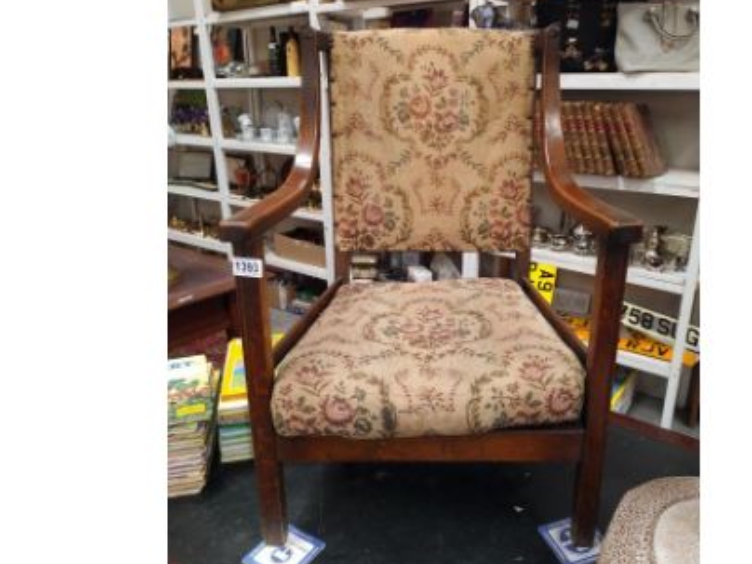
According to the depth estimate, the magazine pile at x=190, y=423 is 1.35 m from the camera.
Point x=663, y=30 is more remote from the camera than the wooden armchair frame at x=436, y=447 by 0.47 m.
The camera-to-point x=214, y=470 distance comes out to 1.46 m.
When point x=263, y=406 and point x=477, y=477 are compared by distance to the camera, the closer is point x=263, y=406.
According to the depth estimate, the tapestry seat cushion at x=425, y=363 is 1.09 m from the camera.
